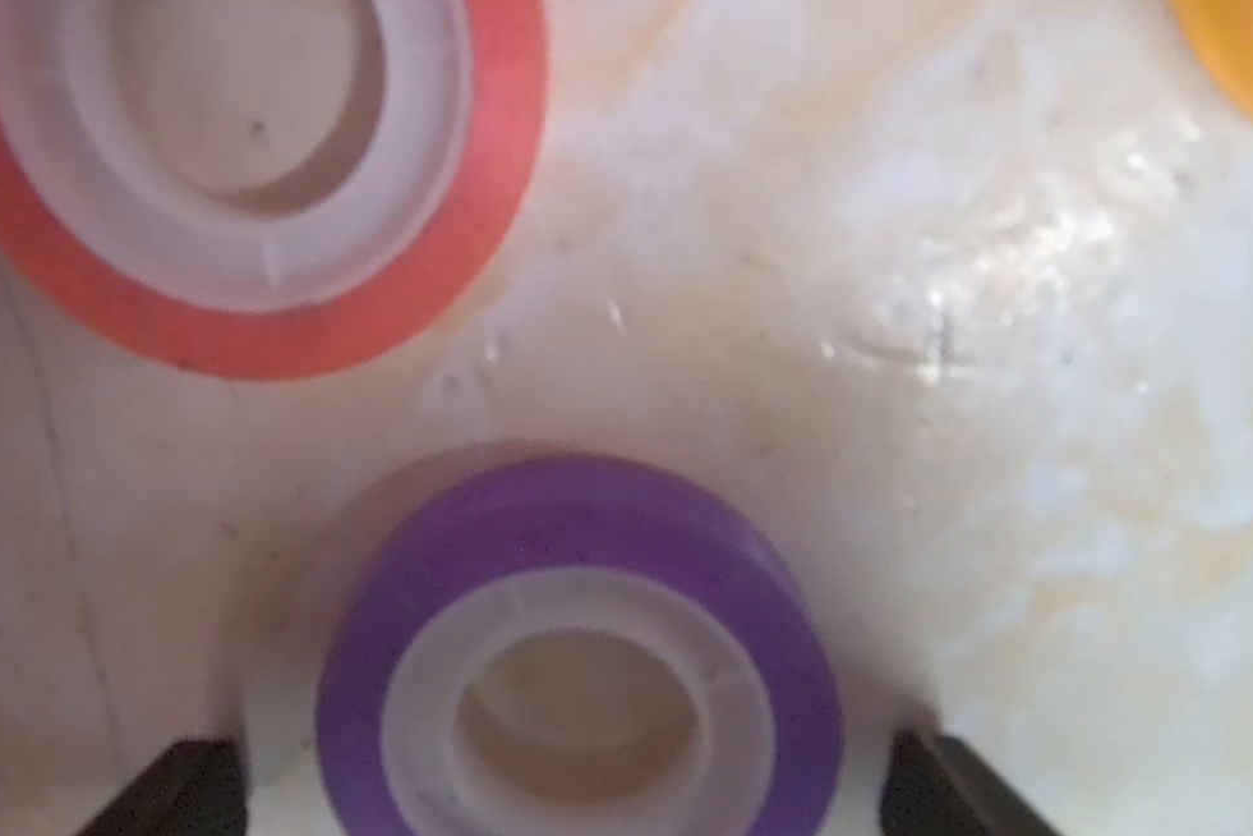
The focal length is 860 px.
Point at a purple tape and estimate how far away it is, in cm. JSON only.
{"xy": [575, 510], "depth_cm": 8.3}
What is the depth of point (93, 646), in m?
0.09
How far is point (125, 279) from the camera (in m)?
0.07
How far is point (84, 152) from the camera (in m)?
0.07
